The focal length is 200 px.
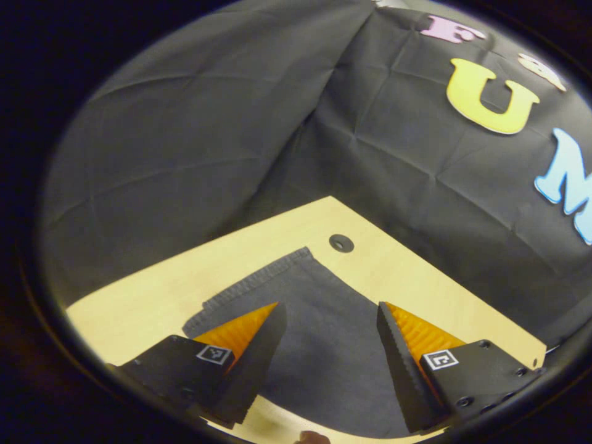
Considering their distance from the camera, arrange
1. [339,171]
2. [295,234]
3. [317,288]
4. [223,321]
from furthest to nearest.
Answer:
[339,171] → [295,234] → [317,288] → [223,321]

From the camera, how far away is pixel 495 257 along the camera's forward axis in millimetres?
393

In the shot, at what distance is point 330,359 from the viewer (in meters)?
0.225

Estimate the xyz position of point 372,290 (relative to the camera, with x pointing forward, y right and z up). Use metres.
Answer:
(0.350, 0.149, -0.159)

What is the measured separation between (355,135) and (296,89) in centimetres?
43.7

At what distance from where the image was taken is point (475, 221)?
0.448m

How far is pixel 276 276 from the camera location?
34.5 centimetres

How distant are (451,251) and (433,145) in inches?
17.77

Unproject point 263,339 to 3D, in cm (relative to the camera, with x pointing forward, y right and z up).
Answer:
(10.0, -2.4, -8.2)

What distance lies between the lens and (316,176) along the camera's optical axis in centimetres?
105.4

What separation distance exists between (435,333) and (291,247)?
36.0cm

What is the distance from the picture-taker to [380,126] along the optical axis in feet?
2.202

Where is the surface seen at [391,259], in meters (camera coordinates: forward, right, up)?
(0.435, 0.234, -0.109)

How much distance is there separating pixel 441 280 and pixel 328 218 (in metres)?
0.377

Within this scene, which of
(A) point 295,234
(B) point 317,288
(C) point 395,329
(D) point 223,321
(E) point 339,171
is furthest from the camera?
(E) point 339,171

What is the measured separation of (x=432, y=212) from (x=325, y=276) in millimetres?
508

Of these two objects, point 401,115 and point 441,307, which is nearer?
point 441,307

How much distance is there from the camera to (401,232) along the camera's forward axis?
69.8 centimetres

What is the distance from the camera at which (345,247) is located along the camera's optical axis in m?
0.448

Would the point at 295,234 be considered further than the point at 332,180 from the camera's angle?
No

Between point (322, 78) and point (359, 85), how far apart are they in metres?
0.271

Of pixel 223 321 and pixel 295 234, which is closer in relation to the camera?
pixel 223 321

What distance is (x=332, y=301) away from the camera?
1.039 feet
